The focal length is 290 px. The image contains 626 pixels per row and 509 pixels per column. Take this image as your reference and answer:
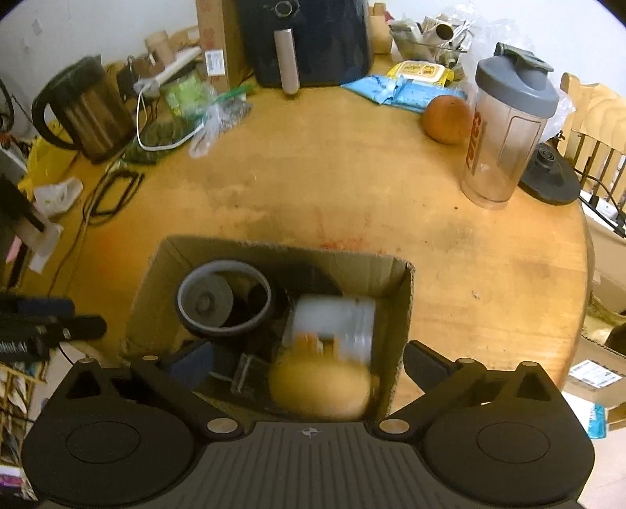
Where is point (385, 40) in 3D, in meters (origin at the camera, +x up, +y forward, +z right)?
(0.587, 0.557, 0.196)

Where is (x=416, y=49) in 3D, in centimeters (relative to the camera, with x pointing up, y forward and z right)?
(44.8, 43.5, 21.6)

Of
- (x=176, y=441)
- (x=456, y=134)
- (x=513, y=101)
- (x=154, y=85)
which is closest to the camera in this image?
(x=176, y=441)

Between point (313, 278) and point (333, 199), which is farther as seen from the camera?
point (333, 199)

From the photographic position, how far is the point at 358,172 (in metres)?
0.375

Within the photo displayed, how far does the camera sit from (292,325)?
228 millimetres

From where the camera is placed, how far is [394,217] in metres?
0.329

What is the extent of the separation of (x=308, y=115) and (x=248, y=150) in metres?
0.129

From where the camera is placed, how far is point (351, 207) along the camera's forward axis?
0.346 metres

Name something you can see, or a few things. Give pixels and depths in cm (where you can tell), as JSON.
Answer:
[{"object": "round wooden table", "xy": [313, 176], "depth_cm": 38.4}, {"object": "clear shaker bottle", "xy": [506, 129]}, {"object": "steel kettle", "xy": [88, 111], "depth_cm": 44.9}, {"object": "yellow-brown rounded case", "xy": [319, 389], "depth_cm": 19.9}, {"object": "white jar", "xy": [333, 327], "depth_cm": 21.8}, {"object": "dark air fryer", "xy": [308, 35], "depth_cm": 41.2}]

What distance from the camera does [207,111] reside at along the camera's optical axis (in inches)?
18.85

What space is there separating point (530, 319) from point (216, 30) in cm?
69.0

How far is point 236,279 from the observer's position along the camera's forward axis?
27.1cm

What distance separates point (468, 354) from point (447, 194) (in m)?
0.203

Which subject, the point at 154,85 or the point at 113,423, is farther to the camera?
the point at 154,85

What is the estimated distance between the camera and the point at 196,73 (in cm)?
48.6

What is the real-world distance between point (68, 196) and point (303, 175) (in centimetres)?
52.9

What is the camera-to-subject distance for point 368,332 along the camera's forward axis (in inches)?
8.30
